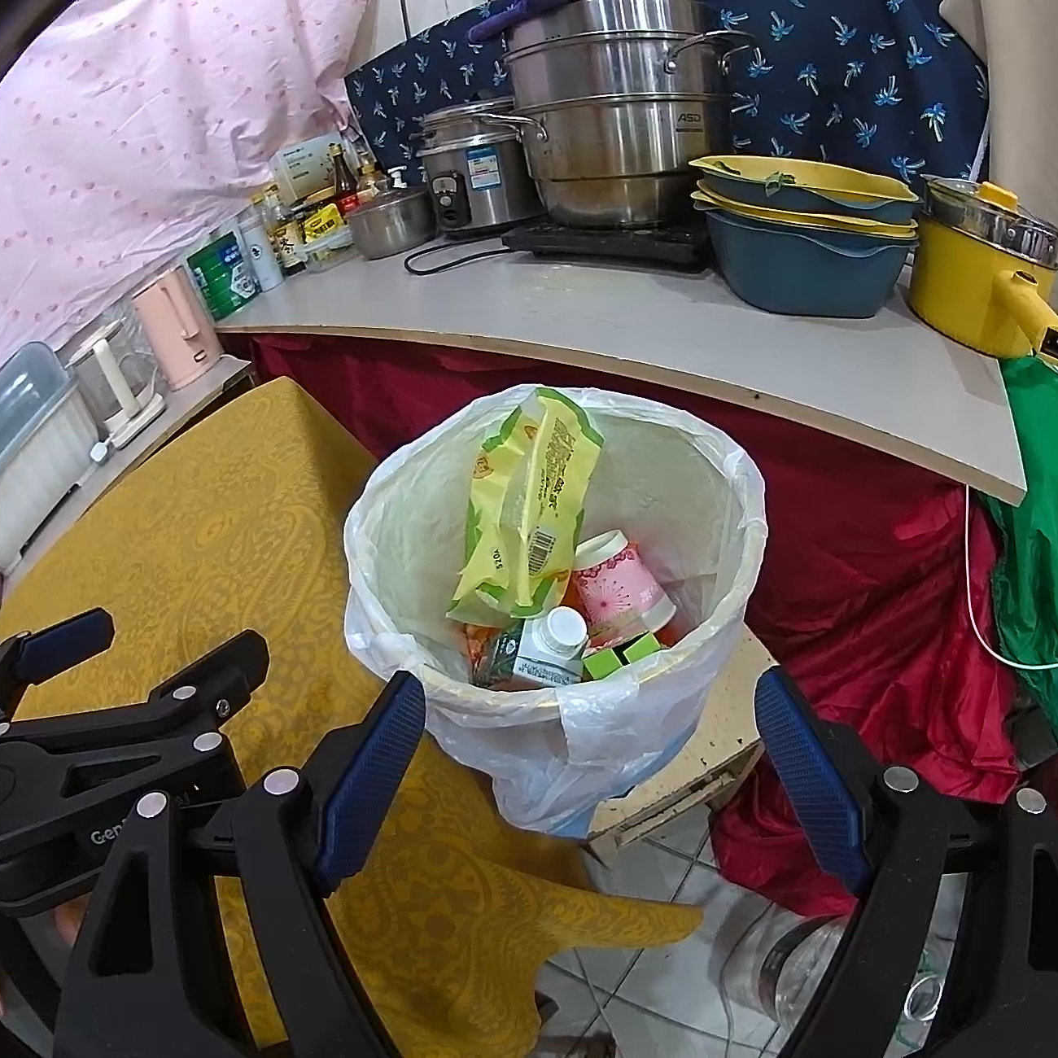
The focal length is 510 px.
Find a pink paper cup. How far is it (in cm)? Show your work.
Pixel: (620, 591)
Opposite edges: (578, 600), (652, 575)
Apparent span = sqrt((652 - 578)^2 + (600 - 575)^2) = 78 px
Real span: about 6.4 cm
Depth = focal length * real span / apparent span = 510 * 6.4 / 78 = 41.8 cm
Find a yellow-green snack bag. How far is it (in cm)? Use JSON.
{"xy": [535, 497], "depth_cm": 30.3}
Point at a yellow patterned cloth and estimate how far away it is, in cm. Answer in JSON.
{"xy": [181, 530], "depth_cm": 36.8}
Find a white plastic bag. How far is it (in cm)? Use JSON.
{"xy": [718, 505], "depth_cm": 32.6}
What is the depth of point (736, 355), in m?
0.372
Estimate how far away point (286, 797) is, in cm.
6.6
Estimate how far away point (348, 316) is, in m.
0.569
